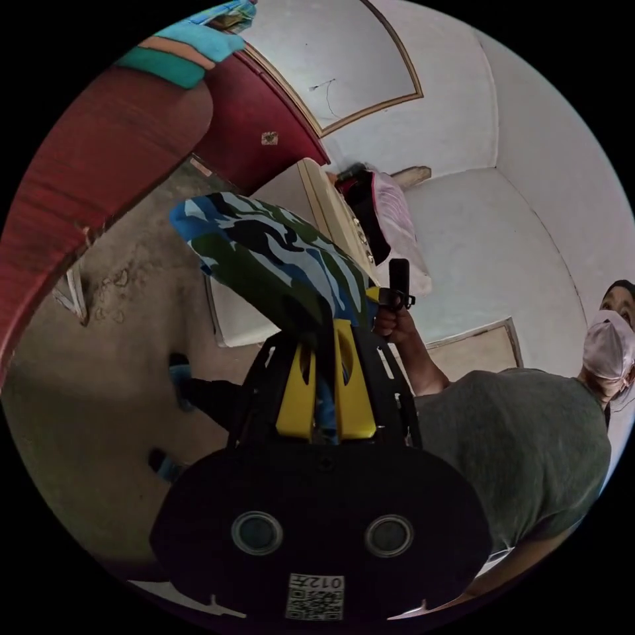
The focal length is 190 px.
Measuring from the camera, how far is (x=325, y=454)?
4.9 centimetres

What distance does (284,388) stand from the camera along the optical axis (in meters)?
0.079

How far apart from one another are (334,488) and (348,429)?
25mm

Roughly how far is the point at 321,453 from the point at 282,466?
0.013 meters

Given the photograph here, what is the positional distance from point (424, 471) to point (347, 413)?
3.7 cm

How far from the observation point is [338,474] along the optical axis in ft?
0.141

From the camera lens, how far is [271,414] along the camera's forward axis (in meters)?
0.066

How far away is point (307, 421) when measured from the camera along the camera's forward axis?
0.066 m

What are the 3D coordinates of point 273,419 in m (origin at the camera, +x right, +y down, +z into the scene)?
(-0.018, 0.037, 0.066)

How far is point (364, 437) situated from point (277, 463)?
0.034 meters

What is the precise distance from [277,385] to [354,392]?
3.4 centimetres

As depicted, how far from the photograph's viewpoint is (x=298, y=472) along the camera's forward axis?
1.72 inches

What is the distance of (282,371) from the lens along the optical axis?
8.5 cm

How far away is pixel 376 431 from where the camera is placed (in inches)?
2.45

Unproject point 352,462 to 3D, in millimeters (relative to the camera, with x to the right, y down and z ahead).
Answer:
(10, 42, 46)

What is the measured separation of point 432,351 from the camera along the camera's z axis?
4.083 feet

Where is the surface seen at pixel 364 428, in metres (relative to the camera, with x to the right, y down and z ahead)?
(0.017, 0.040, 0.063)

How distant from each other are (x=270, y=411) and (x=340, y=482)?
3.8cm
